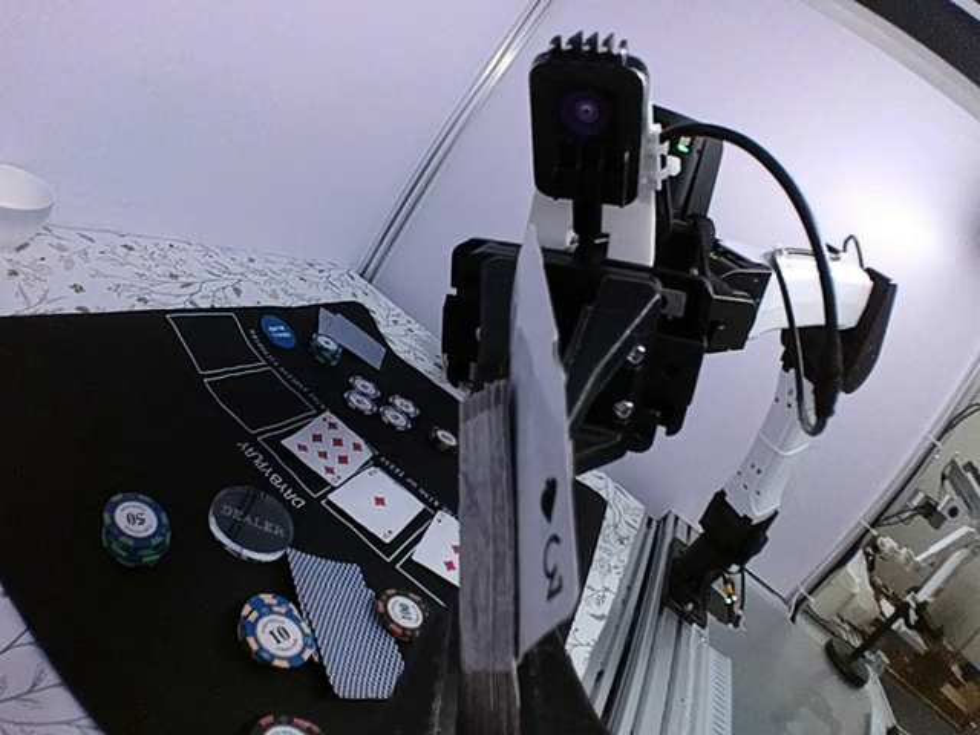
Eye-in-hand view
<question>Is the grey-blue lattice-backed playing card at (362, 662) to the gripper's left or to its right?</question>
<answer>Left.</answer>
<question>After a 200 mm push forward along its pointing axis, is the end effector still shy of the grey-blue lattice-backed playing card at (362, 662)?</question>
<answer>No.</answer>
